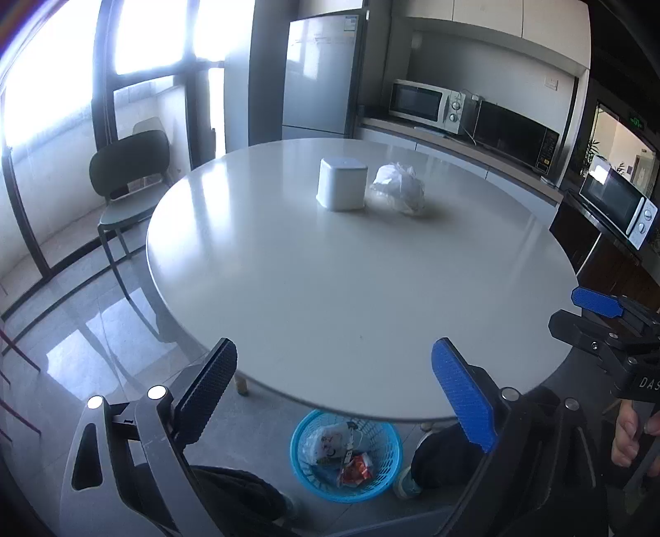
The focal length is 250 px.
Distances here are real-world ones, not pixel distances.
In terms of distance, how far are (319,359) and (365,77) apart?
1503 mm

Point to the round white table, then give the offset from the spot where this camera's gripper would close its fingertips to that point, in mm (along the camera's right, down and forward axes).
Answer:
(330, 289), offset (-3, -21, 85)

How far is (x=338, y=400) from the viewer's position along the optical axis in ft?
0.468

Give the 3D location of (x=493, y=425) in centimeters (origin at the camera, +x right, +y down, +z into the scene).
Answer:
(5.0, 4.8, 5.7)

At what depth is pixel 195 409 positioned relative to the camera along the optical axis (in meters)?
0.069

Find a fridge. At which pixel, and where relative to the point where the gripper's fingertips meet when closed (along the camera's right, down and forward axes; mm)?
(322, 83), offset (-65, -1116, 1017)

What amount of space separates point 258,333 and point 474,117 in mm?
1471

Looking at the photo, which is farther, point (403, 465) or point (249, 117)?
point (249, 117)

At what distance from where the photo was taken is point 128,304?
1.001 meters

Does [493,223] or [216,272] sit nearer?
[216,272]

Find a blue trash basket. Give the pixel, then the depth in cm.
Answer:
[345,457], 53.8 cm

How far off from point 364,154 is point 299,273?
1.541ft

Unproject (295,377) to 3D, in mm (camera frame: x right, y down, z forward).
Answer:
(-25, 67, 152)

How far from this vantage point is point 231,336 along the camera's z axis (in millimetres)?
170

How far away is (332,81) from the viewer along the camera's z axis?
1116 mm

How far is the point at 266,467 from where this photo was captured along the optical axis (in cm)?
60.7

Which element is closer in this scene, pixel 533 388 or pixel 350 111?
pixel 533 388

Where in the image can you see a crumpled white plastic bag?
(398, 189)

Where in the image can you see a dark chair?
(124, 186)

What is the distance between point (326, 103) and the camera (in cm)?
121.1

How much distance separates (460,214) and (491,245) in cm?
8.6

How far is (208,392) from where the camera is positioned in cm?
8.0

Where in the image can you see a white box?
[341, 184]
